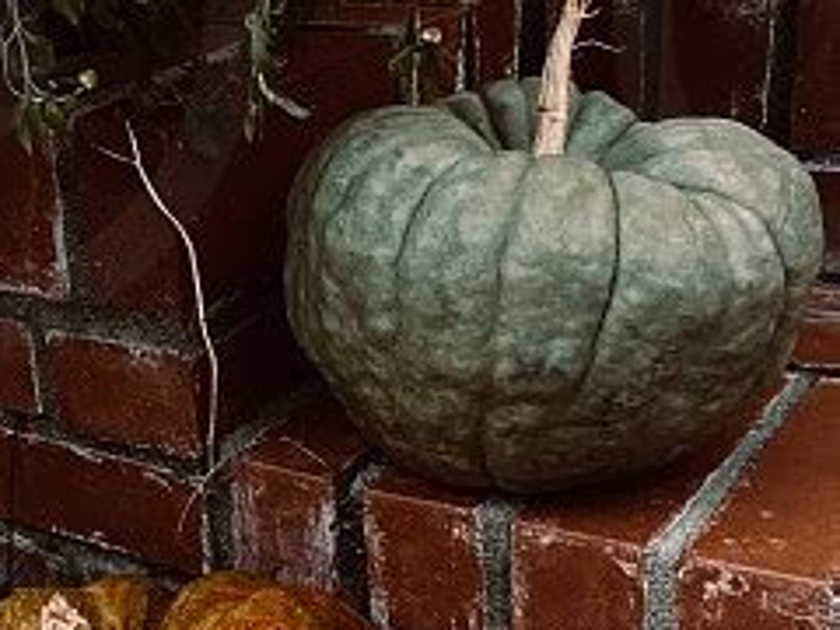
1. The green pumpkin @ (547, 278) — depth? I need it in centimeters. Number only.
90.9
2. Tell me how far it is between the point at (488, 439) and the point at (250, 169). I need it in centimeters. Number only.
17.7
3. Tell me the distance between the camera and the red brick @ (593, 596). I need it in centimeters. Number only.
95.5
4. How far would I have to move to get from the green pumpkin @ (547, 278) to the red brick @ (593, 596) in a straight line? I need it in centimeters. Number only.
13.6
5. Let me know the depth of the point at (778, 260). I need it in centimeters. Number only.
92.9
